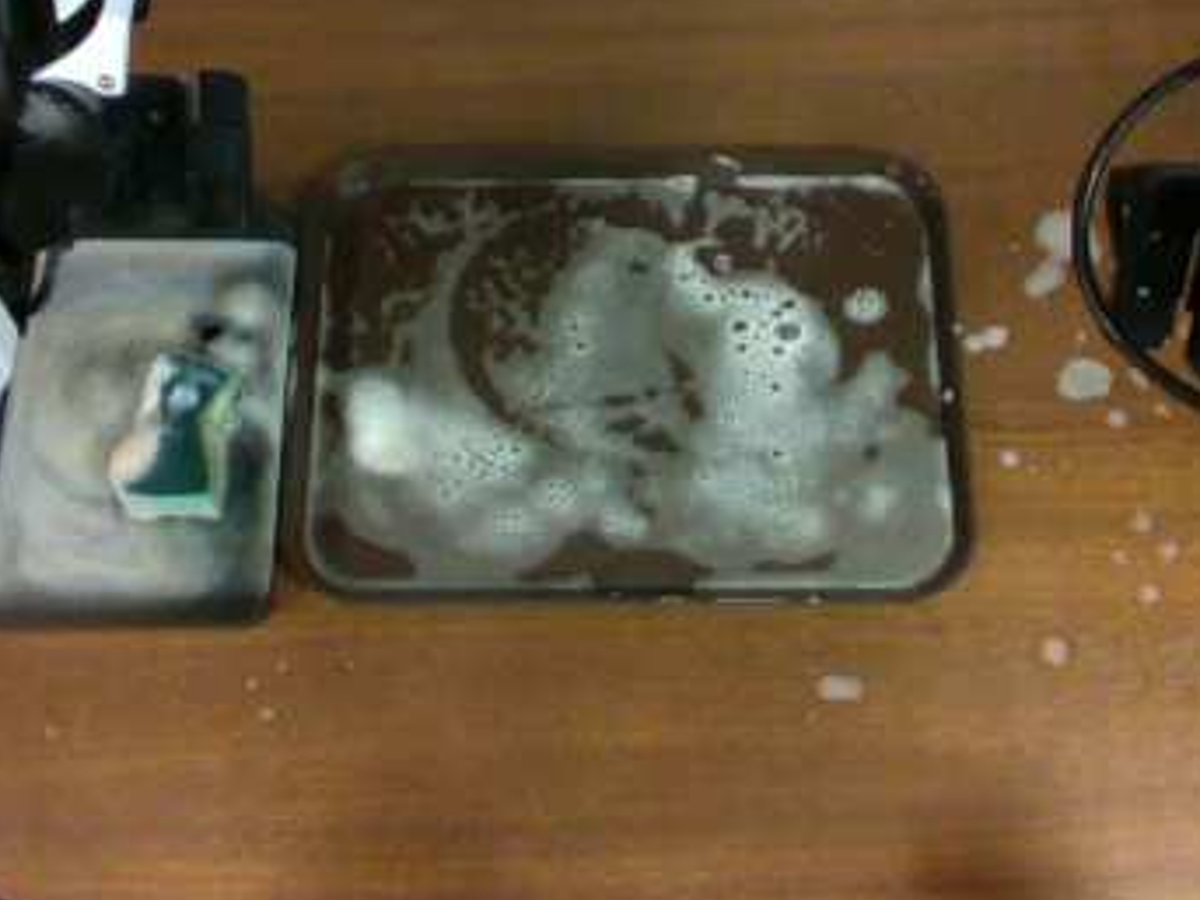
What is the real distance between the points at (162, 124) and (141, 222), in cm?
4.3
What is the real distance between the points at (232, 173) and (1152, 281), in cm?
38.4
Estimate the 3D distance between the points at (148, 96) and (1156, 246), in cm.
40.3
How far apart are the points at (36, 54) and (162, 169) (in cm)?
10.8
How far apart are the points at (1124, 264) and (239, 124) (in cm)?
37.6
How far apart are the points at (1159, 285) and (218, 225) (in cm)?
39.2
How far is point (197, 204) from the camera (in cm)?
69.6
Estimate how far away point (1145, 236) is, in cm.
52.6
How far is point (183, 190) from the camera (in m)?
0.67
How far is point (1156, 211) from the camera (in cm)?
52.2
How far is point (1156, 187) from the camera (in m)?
0.52
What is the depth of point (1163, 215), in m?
0.52
